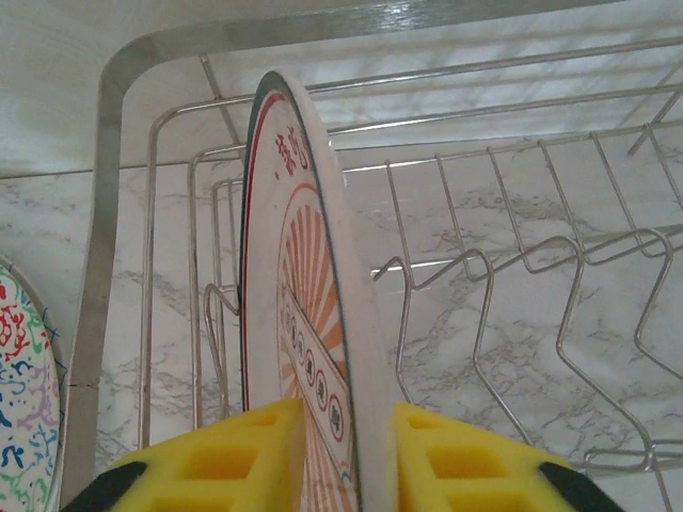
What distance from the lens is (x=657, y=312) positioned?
232mm

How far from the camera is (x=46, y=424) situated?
20.5 cm

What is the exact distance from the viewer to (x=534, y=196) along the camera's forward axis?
256 mm

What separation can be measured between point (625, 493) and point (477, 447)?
0.197 meters

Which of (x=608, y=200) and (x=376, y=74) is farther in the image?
(x=608, y=200)

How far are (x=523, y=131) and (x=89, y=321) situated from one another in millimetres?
255

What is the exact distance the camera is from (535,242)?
247 mm

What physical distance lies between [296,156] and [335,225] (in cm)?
5.7

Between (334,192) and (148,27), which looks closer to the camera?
(334,192)

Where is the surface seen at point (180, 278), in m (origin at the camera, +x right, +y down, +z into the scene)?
(-0.095, 0.012, 0.248)

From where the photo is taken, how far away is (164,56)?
0.172 metres

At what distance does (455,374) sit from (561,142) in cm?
16.1

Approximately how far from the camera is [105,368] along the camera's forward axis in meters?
0.233

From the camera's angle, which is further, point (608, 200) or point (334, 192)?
point (608, 200)

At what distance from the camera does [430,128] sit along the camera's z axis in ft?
0.833

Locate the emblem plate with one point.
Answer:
(311, 321)

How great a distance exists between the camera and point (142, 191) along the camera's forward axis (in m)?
0.268

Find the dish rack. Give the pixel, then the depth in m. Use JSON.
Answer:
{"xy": [105, 213], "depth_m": 0.143}

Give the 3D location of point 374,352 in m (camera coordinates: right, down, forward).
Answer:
(0.005, 0.015, 0.067)
